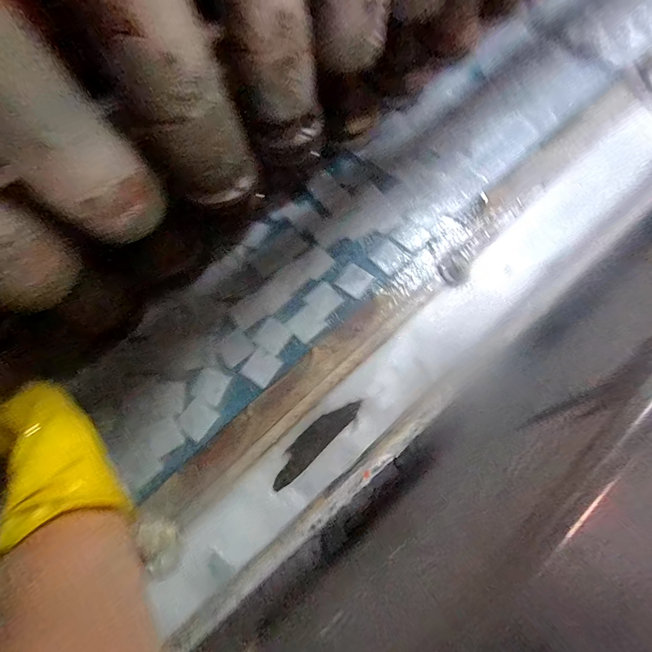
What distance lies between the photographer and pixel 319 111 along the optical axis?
494 millimetres

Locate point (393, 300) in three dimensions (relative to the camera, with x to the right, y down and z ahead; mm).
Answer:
(107, -40, 533)

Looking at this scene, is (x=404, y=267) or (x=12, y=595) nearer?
(x=12, y=595)

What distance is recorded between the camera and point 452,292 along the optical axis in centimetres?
53.4

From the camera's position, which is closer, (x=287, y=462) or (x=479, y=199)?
(x=287, y=462)

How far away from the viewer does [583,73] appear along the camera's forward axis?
61.2 cm

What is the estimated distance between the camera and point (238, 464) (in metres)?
0.48

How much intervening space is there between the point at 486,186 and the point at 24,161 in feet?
1.98

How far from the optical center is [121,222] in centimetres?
39.2

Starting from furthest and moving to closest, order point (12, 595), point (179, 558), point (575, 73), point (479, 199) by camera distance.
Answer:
point (575, 73), point (479, 199), point (179, 558), point (12, 595)

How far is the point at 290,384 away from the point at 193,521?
22.5 cm

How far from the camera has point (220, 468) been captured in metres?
0.48

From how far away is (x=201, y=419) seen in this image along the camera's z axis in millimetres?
497

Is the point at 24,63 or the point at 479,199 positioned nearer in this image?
the point at 24,63

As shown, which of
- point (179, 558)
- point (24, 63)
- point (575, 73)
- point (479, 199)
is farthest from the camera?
point (575, 73)

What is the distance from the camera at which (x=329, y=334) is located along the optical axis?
0.53 m

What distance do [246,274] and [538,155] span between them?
1.755 ft

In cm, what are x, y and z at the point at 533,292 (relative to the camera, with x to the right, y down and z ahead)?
(30.0, -4.9, 48.9)

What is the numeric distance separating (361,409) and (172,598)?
0.34 m

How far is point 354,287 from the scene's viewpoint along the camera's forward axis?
1.764 ft

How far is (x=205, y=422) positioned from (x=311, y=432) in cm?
15.6

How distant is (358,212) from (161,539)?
0.56 m

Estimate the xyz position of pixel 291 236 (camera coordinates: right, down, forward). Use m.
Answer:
(-0.057, -0.150, 0.565)
